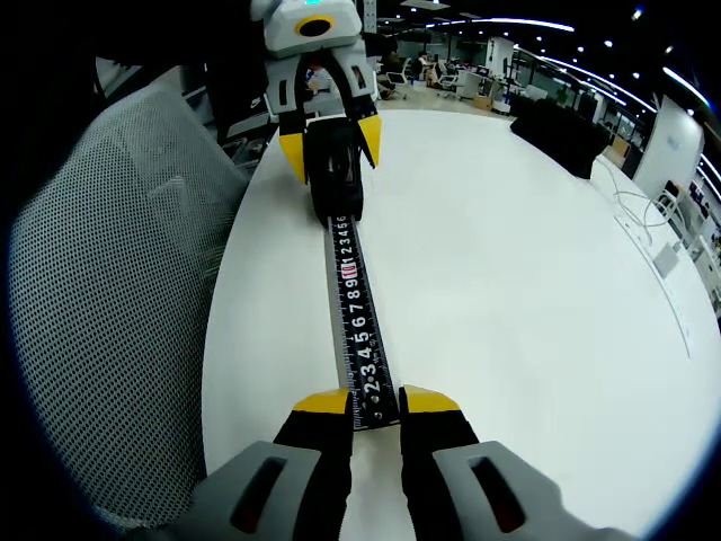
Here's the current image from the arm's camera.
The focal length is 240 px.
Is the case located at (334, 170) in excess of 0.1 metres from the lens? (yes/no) Yes
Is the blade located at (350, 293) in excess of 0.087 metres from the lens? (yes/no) Yes
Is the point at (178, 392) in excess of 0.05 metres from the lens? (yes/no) Yes
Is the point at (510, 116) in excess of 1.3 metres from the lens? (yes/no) Yes
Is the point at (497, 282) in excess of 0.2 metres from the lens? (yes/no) No
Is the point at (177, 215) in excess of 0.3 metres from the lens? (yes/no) No
